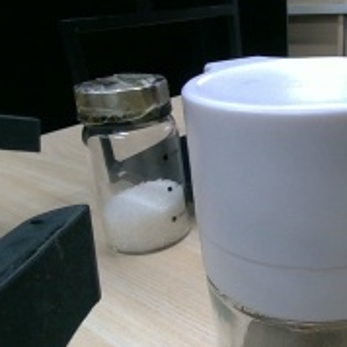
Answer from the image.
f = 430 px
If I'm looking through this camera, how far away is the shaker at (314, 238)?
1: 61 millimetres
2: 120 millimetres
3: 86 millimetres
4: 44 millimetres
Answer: 3
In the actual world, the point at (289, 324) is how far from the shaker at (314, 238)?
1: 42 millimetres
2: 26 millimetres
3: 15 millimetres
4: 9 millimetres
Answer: 2
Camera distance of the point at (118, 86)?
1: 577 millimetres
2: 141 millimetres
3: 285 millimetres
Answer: 3
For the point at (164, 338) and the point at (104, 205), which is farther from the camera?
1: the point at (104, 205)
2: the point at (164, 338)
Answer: 1
